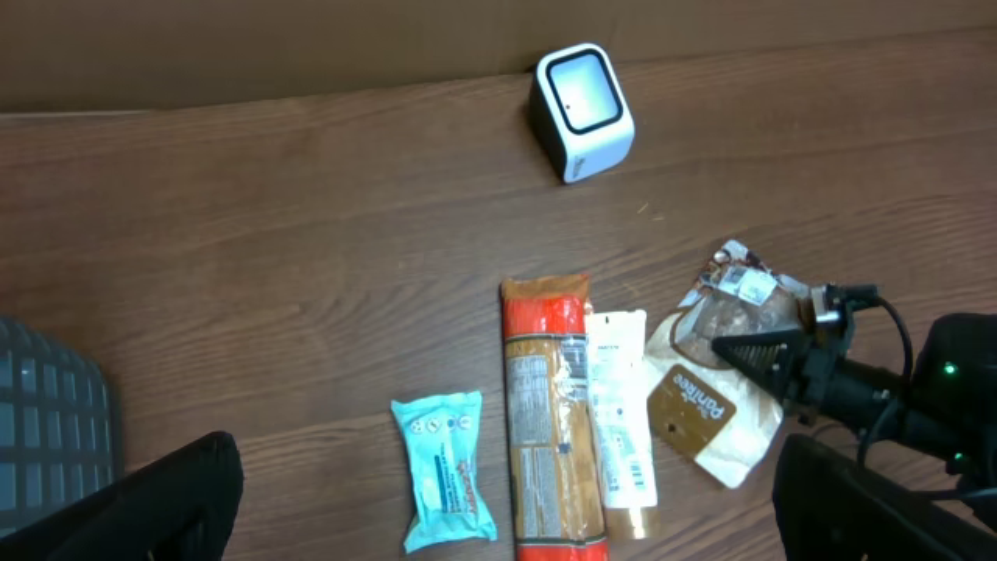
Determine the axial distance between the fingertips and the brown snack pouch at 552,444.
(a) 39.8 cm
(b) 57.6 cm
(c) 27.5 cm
(c) 27.5 cm
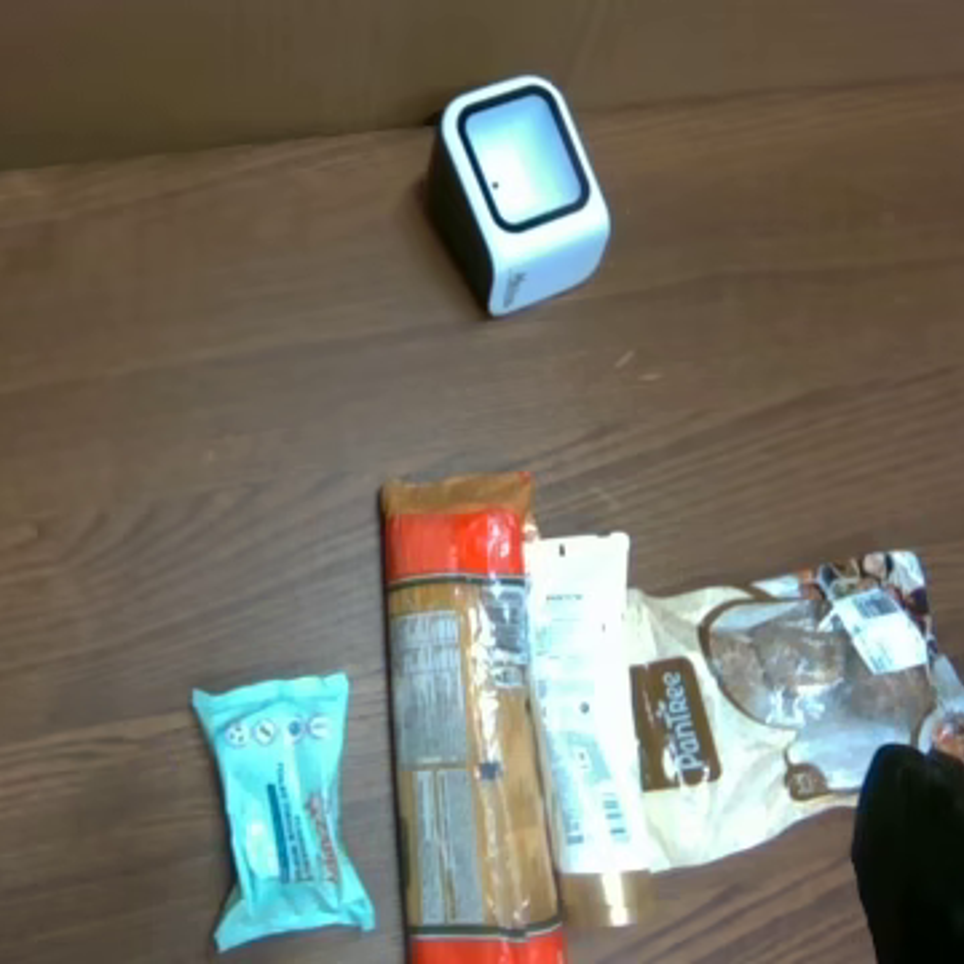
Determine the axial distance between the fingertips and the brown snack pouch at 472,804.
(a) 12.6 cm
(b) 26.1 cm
(b) 26.1 cm
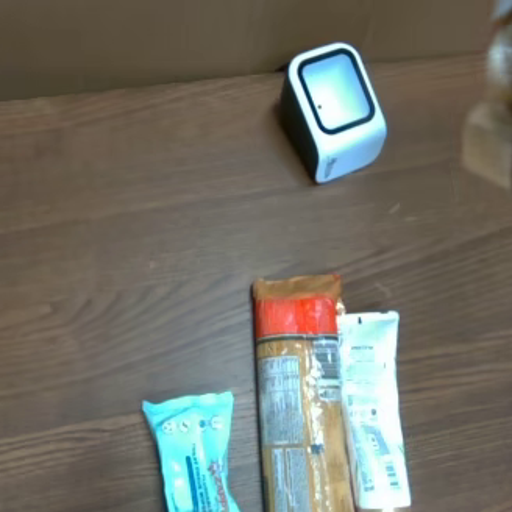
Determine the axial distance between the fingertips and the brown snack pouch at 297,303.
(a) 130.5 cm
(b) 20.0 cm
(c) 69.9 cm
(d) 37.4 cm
(d) 37.4 cm
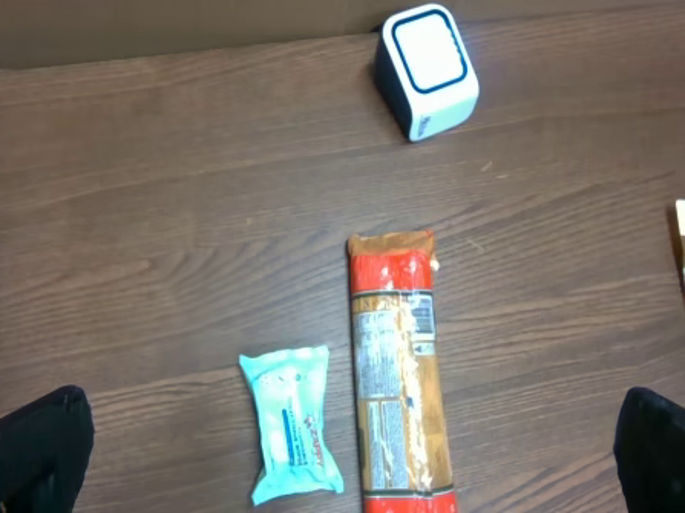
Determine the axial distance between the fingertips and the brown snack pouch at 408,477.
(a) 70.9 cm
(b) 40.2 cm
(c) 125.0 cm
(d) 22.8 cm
(d) 22.8 cm
